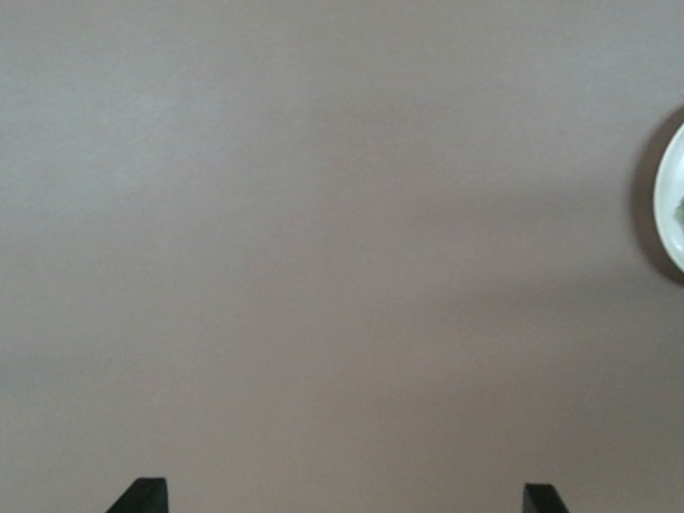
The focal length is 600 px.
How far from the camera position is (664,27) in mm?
553

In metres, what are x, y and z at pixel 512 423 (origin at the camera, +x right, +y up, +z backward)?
(0.178, -0.175, -0.611)

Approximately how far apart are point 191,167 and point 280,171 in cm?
8.1

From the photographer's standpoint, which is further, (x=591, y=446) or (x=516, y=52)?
(x=591, y=446)

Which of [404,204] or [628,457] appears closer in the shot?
[404,204]

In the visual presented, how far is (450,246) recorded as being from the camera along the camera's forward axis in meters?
0.582

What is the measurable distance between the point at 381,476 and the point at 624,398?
0.269m

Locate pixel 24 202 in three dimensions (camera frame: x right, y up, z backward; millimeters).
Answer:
(-290, 48, -572)

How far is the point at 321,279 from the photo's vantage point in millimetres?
586

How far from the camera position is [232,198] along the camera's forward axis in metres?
0.573

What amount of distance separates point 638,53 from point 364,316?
0.361 metres

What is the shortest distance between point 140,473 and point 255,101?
38.6 cm

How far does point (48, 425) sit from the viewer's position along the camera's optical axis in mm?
606

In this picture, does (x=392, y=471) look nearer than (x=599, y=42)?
No

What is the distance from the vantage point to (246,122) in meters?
0.562

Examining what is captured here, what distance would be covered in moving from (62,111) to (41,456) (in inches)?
13.26

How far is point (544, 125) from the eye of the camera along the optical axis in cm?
56.6

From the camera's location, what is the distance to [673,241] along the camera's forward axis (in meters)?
0.577

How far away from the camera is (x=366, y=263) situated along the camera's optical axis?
58.4 centimetres

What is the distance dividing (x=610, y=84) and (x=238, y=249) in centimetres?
38.5

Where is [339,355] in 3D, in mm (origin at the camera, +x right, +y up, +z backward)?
(-2, -98, -598)
